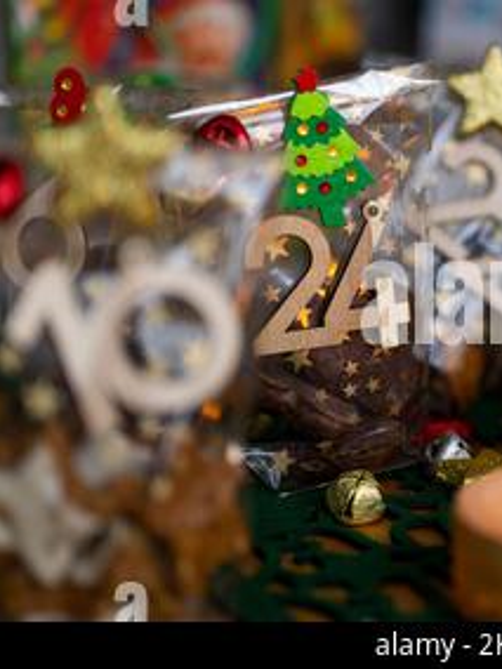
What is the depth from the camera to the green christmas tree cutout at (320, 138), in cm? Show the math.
Opposite edges: (310, 68), (303, 211)
Actual span parallel to the image plane ≈ 2.9 cm
Apparent span = sqrt((310 - 303)^2 + (211 - 68)^2) = 143 px
Focal length ≈ 2840 px
Depth = focal length * actual span / apparent span = 2840 * 2.9 / 143 = 57.6 cm
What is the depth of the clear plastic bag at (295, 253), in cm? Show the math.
Opposite edges: (308, 70), (308, 483)
Actual span parallel to the image plane ≈ 8.5 cm
Apparent span = 483 - 70 = 413 px
Depth = focal length * actual span / apparent span = 2840 * 8.5 / 413 = 58.5 cm
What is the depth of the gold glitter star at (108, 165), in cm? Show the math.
Opposite edges: (30, 143), (185, 143)
Actual span parallel to the image plane ≈ 2.8 cm
Apparent span = 185 - 30 = 155 px
Depth = focal length * actual span / apparent span = 2840 * 2.8 / 155 = 51.3 cm
